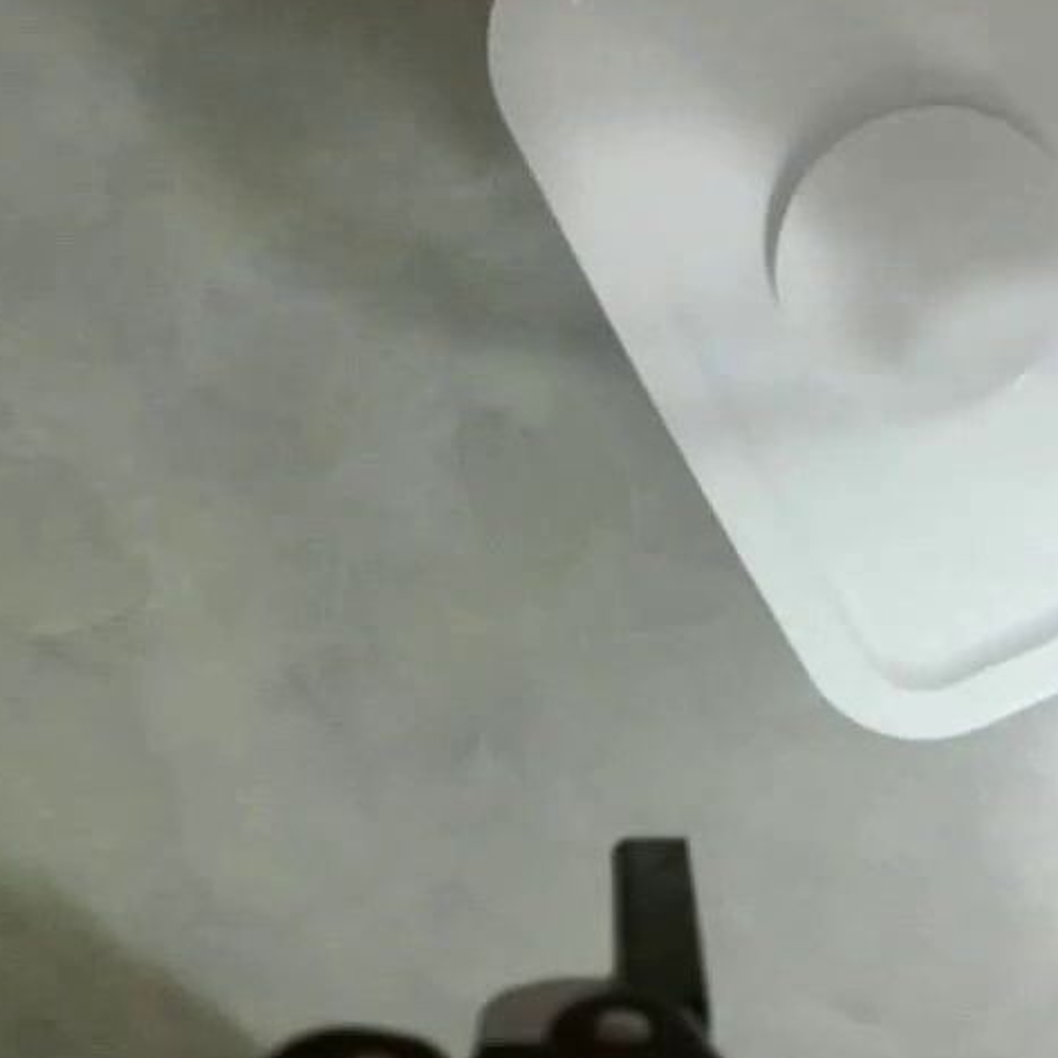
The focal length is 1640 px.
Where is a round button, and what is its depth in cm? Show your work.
Pixel: (924, 261)
Edge pixels: (886, 399), (965, 109)
Size in the image = sqrt((965 - 886)^2 + (399 - 109)^2) = 301 px
Physical size ≈ 5.3 cm
Depth = focal length * physical size / size in the image = 1640 * 5.3 / 301 = 28.9 cm
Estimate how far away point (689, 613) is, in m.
0.347
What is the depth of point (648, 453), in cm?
33.7
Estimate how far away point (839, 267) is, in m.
0.305
